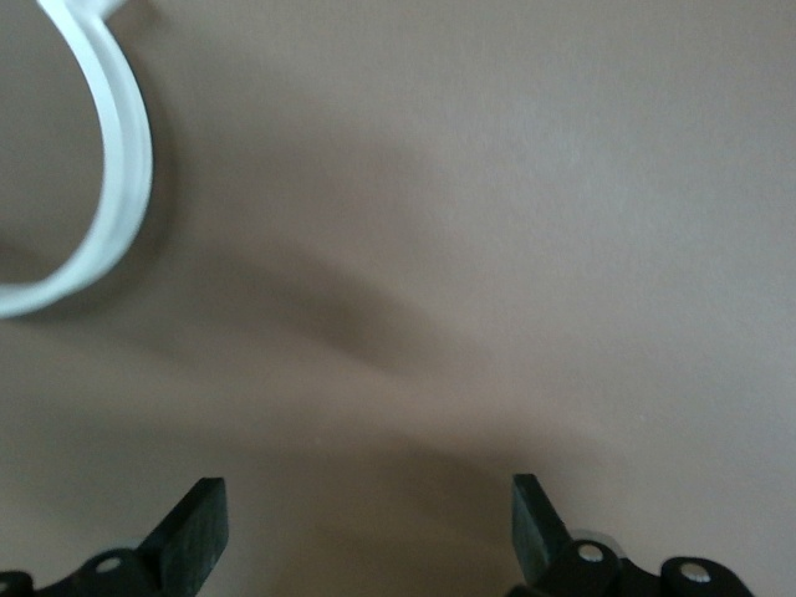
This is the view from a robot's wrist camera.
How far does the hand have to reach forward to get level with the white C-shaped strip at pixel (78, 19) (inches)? Roughly 1.5 inches.
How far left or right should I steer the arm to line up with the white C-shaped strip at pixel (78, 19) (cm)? Left: 11.5 centimeters.
